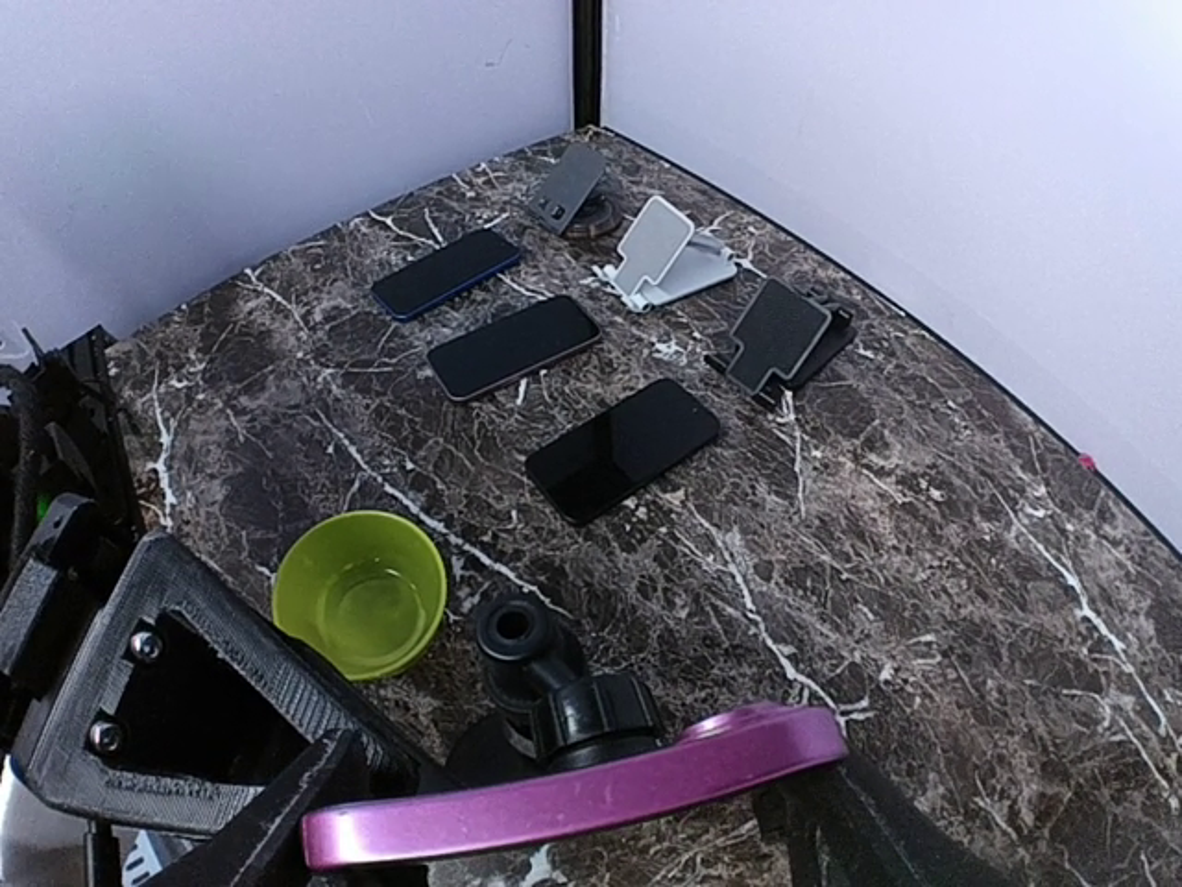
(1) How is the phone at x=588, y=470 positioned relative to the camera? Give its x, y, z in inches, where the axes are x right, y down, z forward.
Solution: (0.4, 0.7, 18.5)
